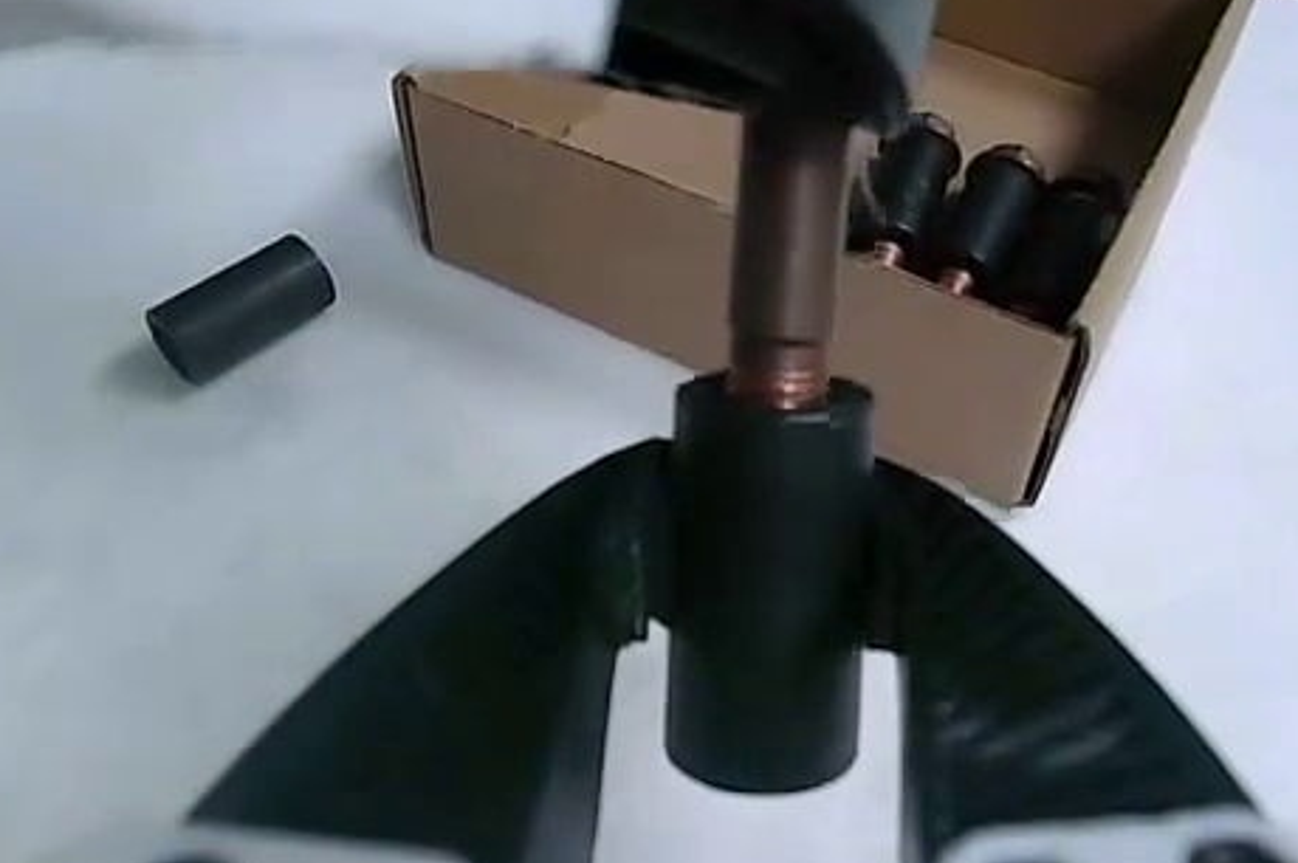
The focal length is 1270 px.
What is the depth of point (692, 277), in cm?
26.0
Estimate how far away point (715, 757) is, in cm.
13.0
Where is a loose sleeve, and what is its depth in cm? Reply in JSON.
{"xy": [244, 305], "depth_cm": 26.9}
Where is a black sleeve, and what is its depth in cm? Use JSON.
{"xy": [766, 652], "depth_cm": 12.5}
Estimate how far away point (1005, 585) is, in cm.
11.1
